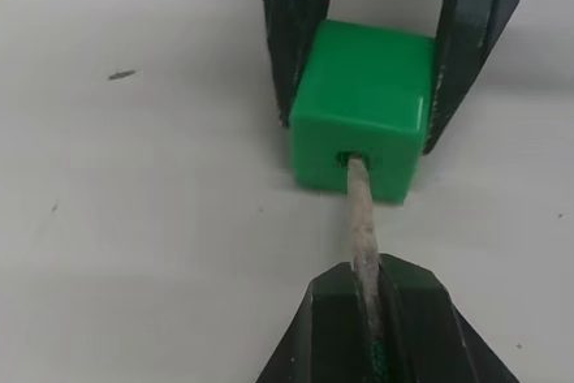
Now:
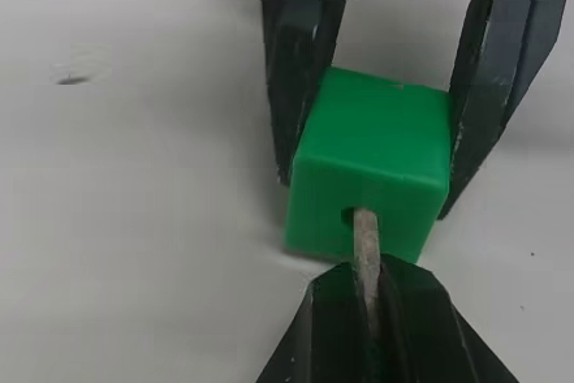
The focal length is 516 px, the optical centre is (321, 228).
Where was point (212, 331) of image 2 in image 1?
[236, 255]
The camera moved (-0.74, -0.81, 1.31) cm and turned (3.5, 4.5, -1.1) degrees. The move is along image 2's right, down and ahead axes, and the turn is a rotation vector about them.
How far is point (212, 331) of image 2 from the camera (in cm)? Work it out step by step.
In image 1: (236, 255)
Lens distortion: small
Without the rotation = (236, 255) rotated by (-3.5, -4.5, 1.1) degrees = (192, 285)
Parallax in y = 285 - 331 = -46 px
Pixels from centre = 285 - 228 = 57 px
Depth = (focal length * move down - pixels from centre * move ahead) / parallax = (516 * (-0.81) - 57 * 1.31) / (-46) = (-417.96 - 74.67) / (-46) = -492.63 / (-46) = 10.7 cm
